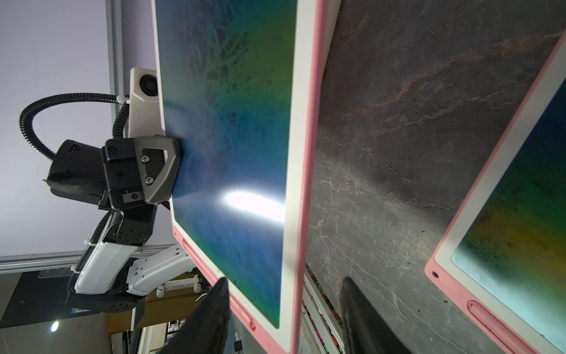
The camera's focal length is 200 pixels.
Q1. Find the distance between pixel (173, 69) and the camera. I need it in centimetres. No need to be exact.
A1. It's about 16 cm away.

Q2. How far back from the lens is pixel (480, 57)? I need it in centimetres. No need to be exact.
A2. Its depth is about 15 cm.

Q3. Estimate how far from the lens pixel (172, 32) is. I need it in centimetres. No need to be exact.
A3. 15 cm.

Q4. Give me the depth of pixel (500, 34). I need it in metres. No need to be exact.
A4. 0.14 m, roughly.

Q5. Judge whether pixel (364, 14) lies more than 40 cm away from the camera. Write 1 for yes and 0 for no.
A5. 0

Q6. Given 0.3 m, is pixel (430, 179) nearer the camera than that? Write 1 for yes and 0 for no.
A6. 1

